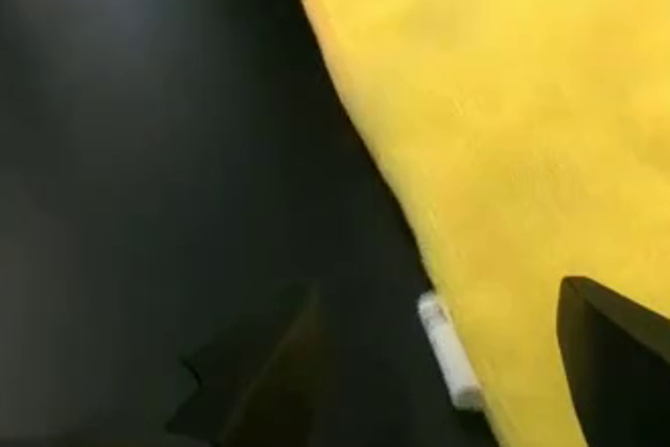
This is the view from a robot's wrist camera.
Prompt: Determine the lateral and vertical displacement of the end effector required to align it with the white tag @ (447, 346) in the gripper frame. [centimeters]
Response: 0.4 centimeters to the right, 2.2 centimeters down

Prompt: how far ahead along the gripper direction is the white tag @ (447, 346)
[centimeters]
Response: 2.1 centimeters

